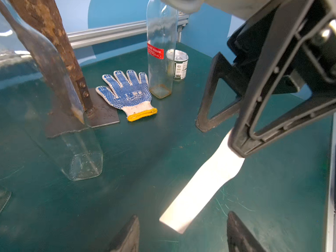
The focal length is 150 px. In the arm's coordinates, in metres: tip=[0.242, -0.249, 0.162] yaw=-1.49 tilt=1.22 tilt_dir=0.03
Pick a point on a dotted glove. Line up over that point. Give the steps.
Dotted glove: pixel (127, 93)
Where the gripper would land: (168, 249)
Error right in the picture ≈ -0.125 m
Error up in the picture ≈ 0.299 m
Picture right, in the arm's axes = (cos(yaw), sin(yaw)) = (cos(-1.49), sin(-1.49)) = (0.081, -0.997)
Picture up, in the arm's axes = (-sin(yaw), cos(yaw)) = (0.997, 0.081)
Move = error right × picture right + error up × picture up = -0.125 × (0.081, -0.997) + 0.299 × (0.997, 0.081) = (0.288, 0.149) m
New position = tip + move = (0.242, -0.249) + (0.288, 0.149) = (0.530, -0.100) m
Distance to move = √(0.288² + 0.149²) = 0.324 m
Already lined up (within 0.02 m)? 0.324 ≥ 0.02, so no
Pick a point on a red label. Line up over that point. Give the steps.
Red label: pixel (161, 57)
Where the gripper would land: (168, 249)
Error right in the picture ≈ -0.043 m
Error up in the picture ≈ 0.319 m
Picture right, in the arm's axes = (cos(yaw), sin(yaw)) = (cos(-1.49), sin(-1.49)) = (0.081, -0.997)
Picture up, in the arm's axes = (-sin(yaw), cos(yaw)) = (0.997, 0.081)
Move = error right × picture right + error up × picture up = -0.043 × (0.081, -0.997) + 0.319 × (0.997, 0.081) = (0.315, 0.069) m
New position = tip + move = (0.242, -0.249) + (0.315, 0.069) = (0.557, -0.180) m
Distance to move = √(0.315² + 0.069²) = 0.322 m
Already lined up (within 0.02 m)? 0.322 ≥ 0.02, so no
